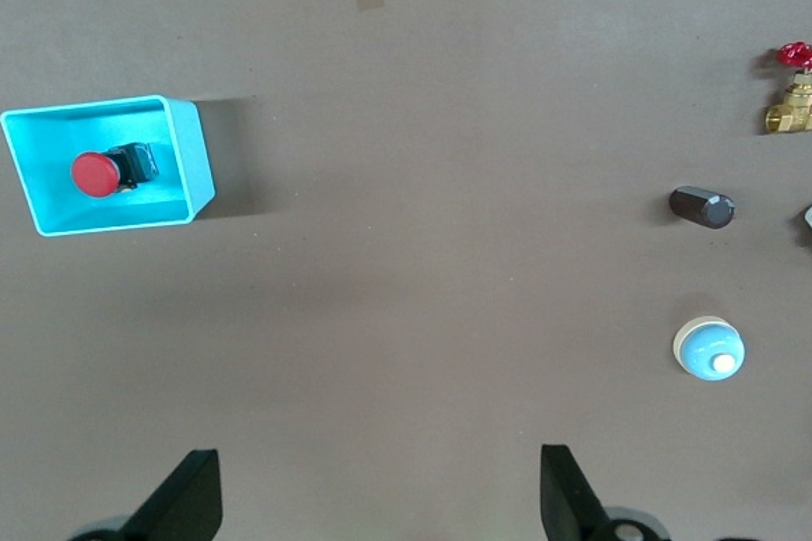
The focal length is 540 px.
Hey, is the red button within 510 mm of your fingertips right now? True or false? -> true
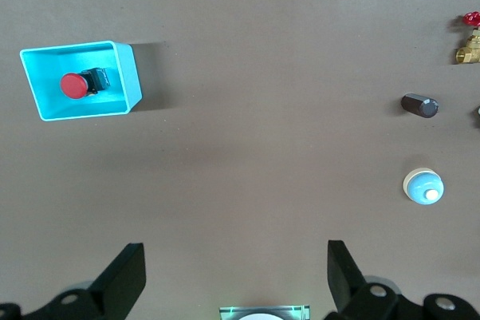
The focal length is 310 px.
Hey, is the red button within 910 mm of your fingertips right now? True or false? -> true
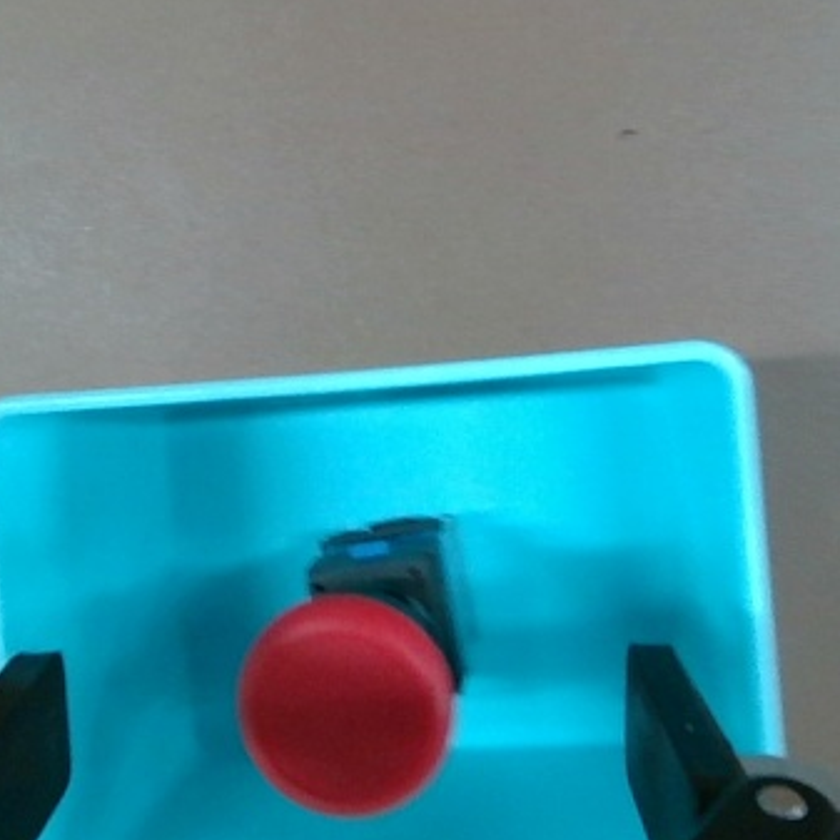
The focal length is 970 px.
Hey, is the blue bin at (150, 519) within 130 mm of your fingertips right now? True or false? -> true
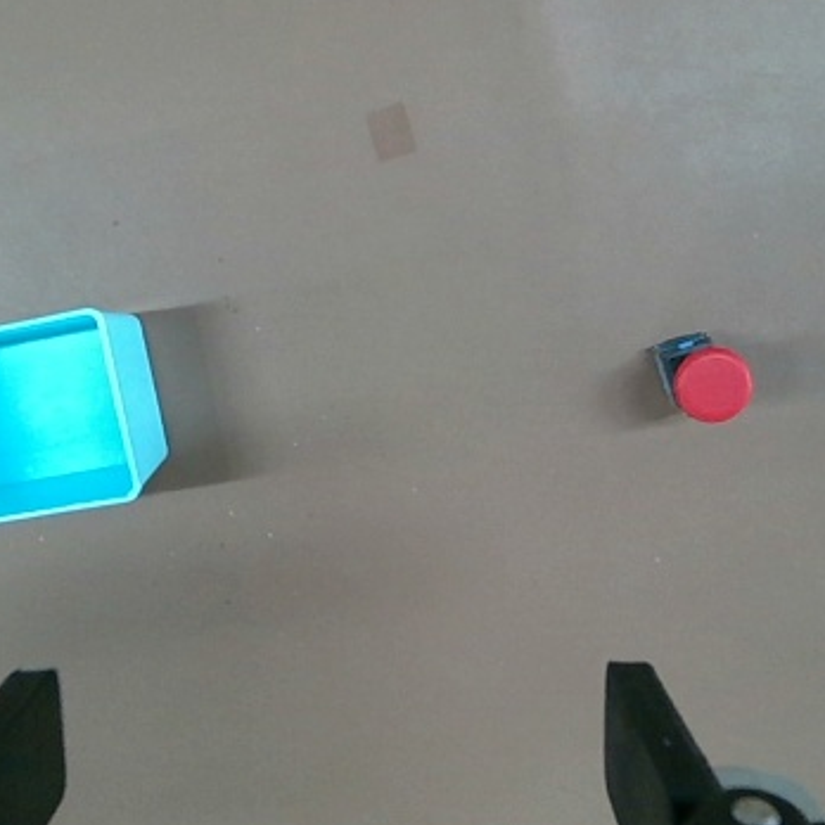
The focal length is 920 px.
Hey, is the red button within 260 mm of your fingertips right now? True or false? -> false
